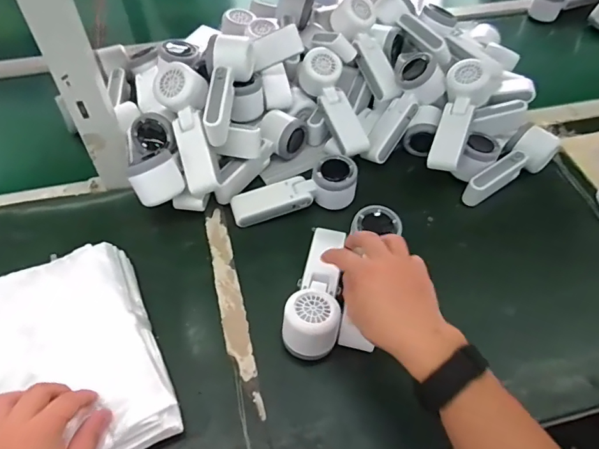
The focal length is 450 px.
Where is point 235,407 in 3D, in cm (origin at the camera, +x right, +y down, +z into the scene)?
(-6.4, 18.4, 45.7)

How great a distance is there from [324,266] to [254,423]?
18.1 centimetres

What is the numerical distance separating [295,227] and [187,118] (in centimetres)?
19.3

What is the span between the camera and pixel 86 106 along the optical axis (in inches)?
20.13

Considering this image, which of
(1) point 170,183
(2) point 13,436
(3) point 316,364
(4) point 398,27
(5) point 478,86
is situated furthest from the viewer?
(4) point 398,27

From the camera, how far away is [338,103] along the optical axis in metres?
0.653

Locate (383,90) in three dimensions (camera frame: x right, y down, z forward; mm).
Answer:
(124, -197, 667)

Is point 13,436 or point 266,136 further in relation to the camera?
point 266,136

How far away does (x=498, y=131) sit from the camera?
645 mm

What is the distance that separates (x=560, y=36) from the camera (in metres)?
0.976

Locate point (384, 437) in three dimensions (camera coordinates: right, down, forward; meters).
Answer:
(0.083, 0.207, 0.443)

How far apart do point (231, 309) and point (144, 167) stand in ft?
0.644

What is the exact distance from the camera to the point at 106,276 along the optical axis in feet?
1.615

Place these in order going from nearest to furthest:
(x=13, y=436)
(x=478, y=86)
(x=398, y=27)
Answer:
(x=13, y=436), (x=478, y=86), (x=398, y=27)

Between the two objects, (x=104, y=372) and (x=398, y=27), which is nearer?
(x=104, y=372)

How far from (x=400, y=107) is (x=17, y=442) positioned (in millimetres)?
574

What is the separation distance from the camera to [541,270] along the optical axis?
0.596 metres

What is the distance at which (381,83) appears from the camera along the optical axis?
669mm

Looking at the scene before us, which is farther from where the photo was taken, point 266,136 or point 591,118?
point 591,118

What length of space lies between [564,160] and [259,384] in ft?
1.822

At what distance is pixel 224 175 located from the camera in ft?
1.934

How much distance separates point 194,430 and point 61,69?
15.42 inches

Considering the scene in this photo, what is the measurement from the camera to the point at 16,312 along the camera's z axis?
46.2 cm
